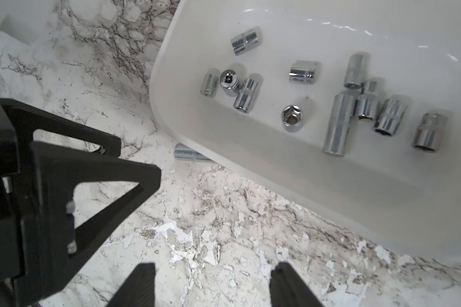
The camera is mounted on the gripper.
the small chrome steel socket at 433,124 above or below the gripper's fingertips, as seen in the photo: above
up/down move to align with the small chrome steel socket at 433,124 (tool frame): 1.9 cm up
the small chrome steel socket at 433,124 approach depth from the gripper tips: 10.3 cm
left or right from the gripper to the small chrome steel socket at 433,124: right
